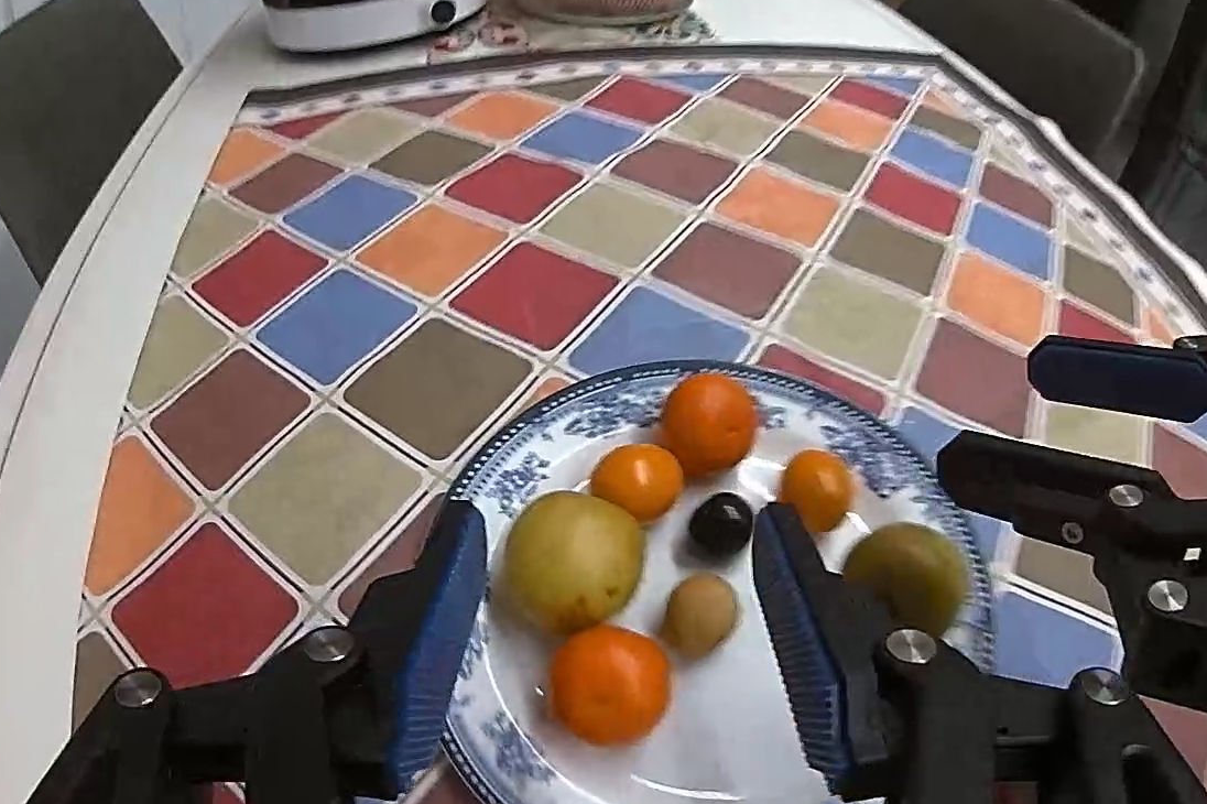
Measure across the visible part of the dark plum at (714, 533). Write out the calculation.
Physical span ≈ 2.6 cm
Edge pixels: (697, 551), (747, 501)
Apparent span = √((747 − 697)² + (551 − 501)²) = 71 px
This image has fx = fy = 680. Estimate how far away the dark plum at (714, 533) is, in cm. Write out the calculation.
Depth = focal length × physical span / apparent span = 680 × 2.6 / 71 = 24.9 cm
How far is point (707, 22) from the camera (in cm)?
66.4
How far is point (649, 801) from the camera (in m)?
0.181
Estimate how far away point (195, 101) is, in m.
0.530
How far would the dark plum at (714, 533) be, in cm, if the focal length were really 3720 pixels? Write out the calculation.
Depth = focal length × physical span / apparent span = 3720 × 2.6 / 71 = 136.2 cm
